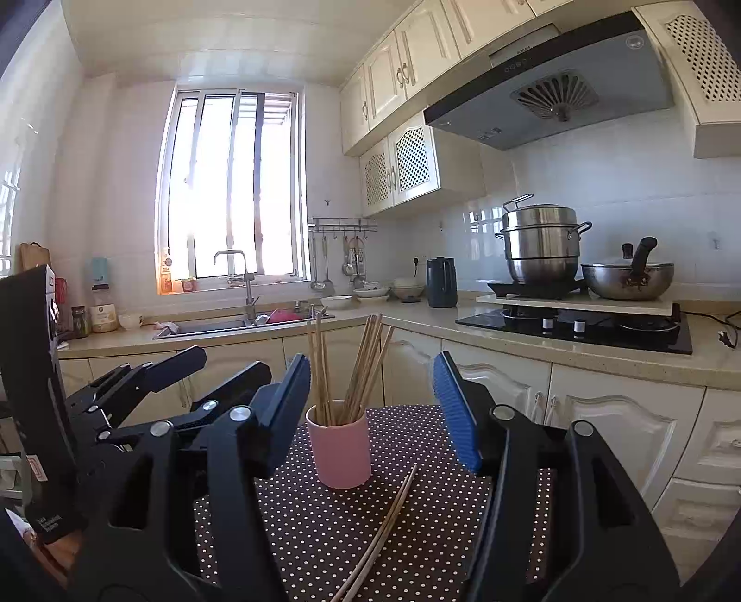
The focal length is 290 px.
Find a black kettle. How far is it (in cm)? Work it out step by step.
Location: (441, 270)
Edge pixels: (426, 282), (456, 282)
Apparent size = 456 − 426 = 30 px
Physical size ≈ 13.4 cm
Distance from the camera = focal length × physical size ÷ apparent size = 290 × 13.4 ÷ 30 = 129.5 cm
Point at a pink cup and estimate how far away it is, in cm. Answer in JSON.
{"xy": [341, 450], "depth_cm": 30.5}
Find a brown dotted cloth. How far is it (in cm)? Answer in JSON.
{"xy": [315, 521], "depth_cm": 24.6}
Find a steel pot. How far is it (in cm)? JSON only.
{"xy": [613, 279], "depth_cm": 50.8}
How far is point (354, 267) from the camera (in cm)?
176.3
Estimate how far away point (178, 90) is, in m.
1.20
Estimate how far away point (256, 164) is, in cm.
155.1
